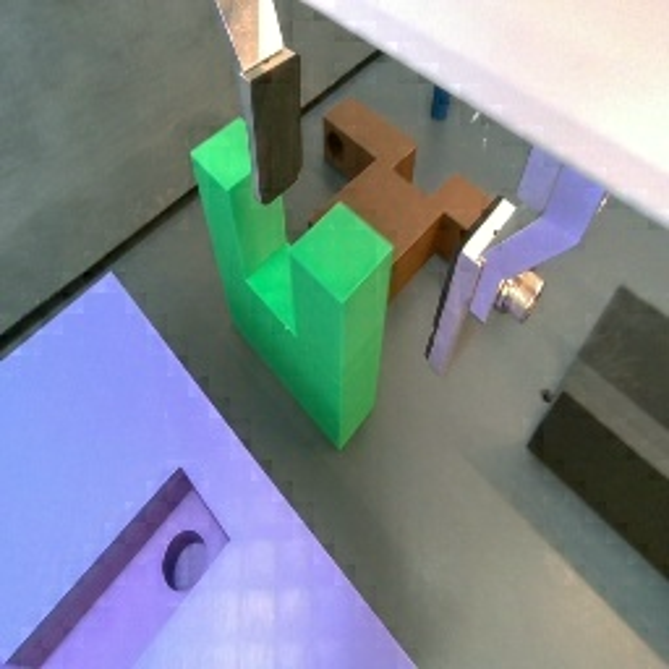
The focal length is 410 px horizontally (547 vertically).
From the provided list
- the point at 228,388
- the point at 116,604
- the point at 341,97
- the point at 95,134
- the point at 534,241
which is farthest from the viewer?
the point at 341,97

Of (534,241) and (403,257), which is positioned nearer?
(534,241)

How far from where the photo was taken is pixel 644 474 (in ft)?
0.590

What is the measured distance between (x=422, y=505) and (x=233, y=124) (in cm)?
17.6

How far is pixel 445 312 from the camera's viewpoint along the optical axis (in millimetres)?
125

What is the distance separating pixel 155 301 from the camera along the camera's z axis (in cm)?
28.1

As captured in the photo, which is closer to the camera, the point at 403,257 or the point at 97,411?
the point at 97,411

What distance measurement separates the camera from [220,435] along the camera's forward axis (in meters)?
0.178

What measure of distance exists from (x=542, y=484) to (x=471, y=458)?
38mm

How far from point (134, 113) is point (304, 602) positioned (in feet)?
0.918

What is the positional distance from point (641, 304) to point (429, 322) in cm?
11.7

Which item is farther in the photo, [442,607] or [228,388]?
[228,388]

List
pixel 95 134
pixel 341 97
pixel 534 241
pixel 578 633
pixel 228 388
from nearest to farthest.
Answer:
pixel 534 241
pixel 578 633
pixel 228 388
pixel 95 134
pixel 341 97

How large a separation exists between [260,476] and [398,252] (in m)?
0.142

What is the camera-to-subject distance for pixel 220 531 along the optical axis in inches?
7.09

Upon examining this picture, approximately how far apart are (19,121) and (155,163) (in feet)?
0.272

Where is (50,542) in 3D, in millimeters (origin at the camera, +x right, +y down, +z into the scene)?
(-108, 60, 159)

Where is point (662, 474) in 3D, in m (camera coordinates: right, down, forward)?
(0.143, 0.044, 0.173)

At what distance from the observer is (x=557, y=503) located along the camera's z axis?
21.6 centimetres

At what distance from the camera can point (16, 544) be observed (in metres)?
0.159

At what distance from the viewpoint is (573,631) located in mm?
189

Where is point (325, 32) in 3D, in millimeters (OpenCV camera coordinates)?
(-1, -209, 372)

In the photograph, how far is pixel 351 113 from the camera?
32.4 cm
